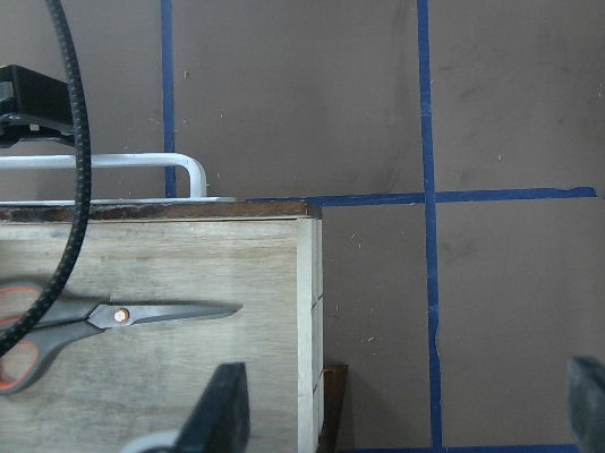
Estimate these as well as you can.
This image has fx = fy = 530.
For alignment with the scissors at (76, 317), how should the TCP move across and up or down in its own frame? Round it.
left: 0.22 m and down: 0.06 m
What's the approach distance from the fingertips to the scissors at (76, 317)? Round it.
about 0.20 m
